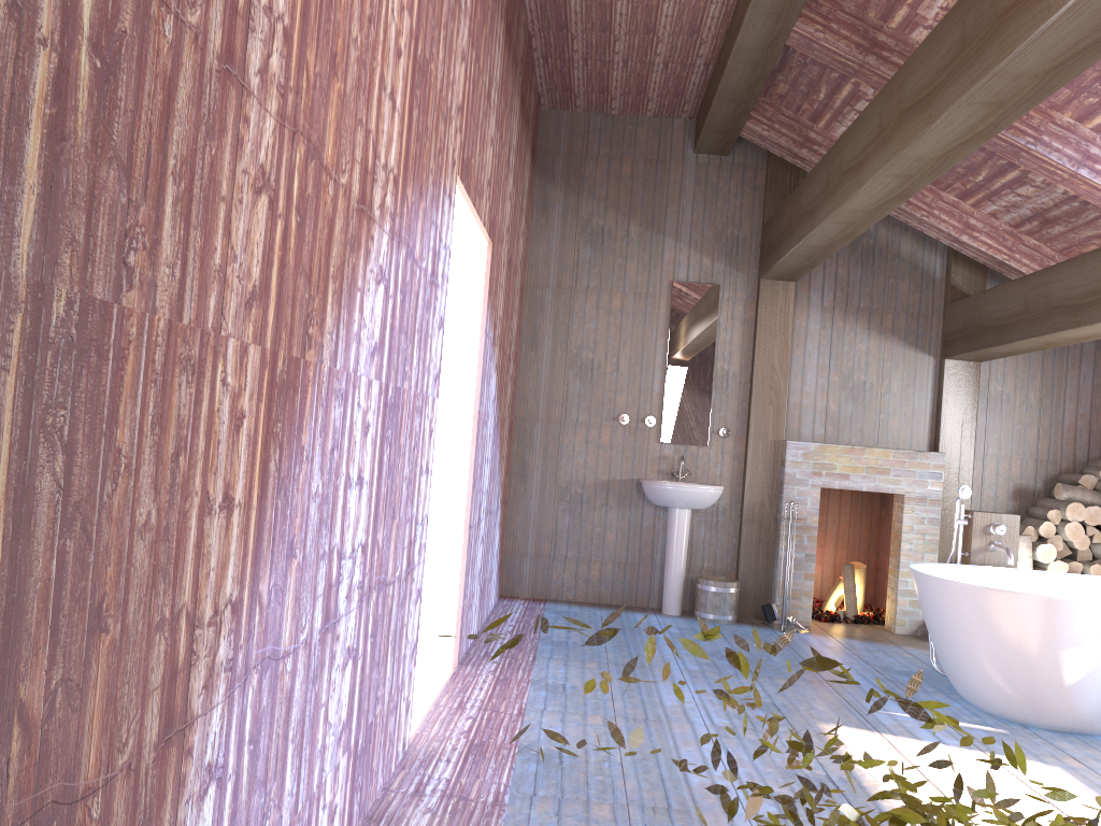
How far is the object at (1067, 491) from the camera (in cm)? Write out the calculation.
Opposite edges: (1053, 490), (1085, 495)
Real size: about 23.3 cm
Size in the image = sqrt((1085 - 1053)^2 + (495 - 490)^2) = 32 px
Focal length: about 950 px
Distance from the camera = focal length * real size / size in the image = 950 * 23.3 / 32 = 691.7 cm
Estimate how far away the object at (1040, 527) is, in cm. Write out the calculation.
Opposite edges: (1020, 523), (1056, 531)
Real size: about 25.6 cm
Size in the image = sqrt((1056 - 1020)^2 + (531 - 523)^2) = 37 px
Distance from the camera = focal length * real size / size in the image = 950 * 25.6 / 37 = 657.3 cm
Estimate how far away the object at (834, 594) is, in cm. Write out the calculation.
Opposite edges: (842, 579), (823, 611)
Real size: about 28.5 cm
Size in the image = sqrt((842 - 823)^2 + (611 - 579)^2) = 37 px
Distance from the camera = focal length * real size / size in the image = 950 * 28.5 / 37 = 731.8 cm
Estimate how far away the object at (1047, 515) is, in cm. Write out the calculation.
Opposite edges: (1030, 507), (1061, 519)
Real size: about 23.4 cm
Size in the image = sqrt((1061 - 1030)^2 + (519 - 507)^2) = 33 px
Distance from the camera = focal length * real size / size in the image = 950 * 23.4 / 33 = 673.6 cm
